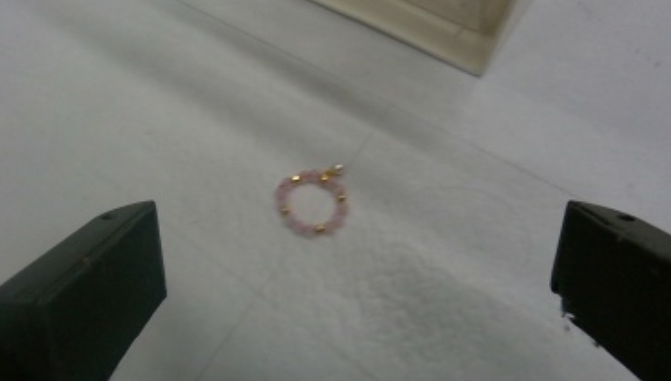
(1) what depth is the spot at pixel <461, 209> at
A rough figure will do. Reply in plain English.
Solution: The range from the camera to the spot at pixel <461, 209> is 15 cm.
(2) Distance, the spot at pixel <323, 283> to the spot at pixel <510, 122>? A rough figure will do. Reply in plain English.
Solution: The spot at pixel <510, 122> lies at a distance from the spot at pixel <323, 283> of about 10 cm.
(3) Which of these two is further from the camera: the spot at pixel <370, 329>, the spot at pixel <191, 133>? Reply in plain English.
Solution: When the spot at pixel <370, 329> and the spot at pixel <191, 133> are compared by camera distance, the farther is the spot at pixel <191, 133>.
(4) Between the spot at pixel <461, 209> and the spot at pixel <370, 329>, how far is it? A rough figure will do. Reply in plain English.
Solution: The distance from the spot at pixel <370, 329> to the spot at pixel <461, 209> is 5 cm.
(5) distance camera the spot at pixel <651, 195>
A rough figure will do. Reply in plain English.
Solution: The range from the camera to the spot at pixel <651, 195> is 15 cm.
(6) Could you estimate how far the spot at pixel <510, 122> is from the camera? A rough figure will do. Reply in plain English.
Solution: Measured from the camera, the spot at pixel <510, 122> is 16 cm away.
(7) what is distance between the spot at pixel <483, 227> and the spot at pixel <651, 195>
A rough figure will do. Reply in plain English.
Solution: The distance from the spot at pixel <483, 227> to the spot at pixel <651, 195> is 6 cm.
